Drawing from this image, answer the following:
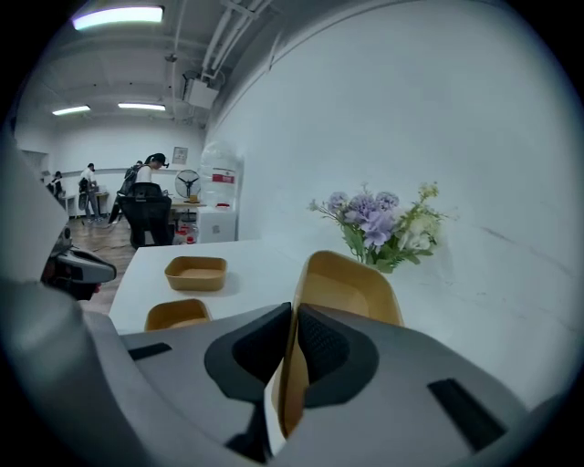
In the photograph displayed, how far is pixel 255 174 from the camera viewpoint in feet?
2.730

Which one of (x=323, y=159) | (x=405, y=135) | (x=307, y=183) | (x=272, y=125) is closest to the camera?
(x=405, y=135)

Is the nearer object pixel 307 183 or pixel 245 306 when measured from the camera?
pixel 245 306

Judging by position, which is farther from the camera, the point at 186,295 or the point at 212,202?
the point at 212,202

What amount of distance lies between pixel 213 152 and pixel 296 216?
872mm

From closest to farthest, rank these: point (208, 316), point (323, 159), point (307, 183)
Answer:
point (208, 316) < point (323, 159) < point (307, 183)

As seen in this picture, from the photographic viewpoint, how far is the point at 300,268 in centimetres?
54.5

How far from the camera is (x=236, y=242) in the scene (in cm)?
68.4

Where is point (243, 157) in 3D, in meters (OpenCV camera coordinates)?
(-0.422, -0.650, 1.001)

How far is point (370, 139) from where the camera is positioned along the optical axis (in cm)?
33.0

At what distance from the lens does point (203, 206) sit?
3.321 ft

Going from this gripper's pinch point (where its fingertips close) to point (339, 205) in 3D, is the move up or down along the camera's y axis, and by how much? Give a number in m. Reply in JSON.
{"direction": "up", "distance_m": 0.114}

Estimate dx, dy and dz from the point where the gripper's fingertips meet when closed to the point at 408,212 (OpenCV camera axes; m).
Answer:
(0.191, -0.091, 0.078)

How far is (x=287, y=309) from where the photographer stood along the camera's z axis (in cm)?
9.9

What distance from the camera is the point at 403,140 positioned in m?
0.264

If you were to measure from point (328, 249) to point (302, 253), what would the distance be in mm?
131

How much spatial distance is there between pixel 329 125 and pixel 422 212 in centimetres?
45.9

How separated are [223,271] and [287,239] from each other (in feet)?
1.024

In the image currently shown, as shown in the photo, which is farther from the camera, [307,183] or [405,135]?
[307,183]

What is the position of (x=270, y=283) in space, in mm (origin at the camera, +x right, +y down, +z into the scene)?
(-77, 148, 421)

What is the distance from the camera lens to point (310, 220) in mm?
520

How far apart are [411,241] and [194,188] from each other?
473.2cm

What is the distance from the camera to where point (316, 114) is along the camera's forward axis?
0.460 m

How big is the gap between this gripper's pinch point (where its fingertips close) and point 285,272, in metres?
0.401

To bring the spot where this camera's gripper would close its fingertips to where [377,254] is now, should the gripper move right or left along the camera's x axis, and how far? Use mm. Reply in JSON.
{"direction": "right", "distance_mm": 168}

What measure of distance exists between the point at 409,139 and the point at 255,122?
103.5 centimetres

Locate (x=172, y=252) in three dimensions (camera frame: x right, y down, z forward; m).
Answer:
(-0.491, 0.063, 0.443)
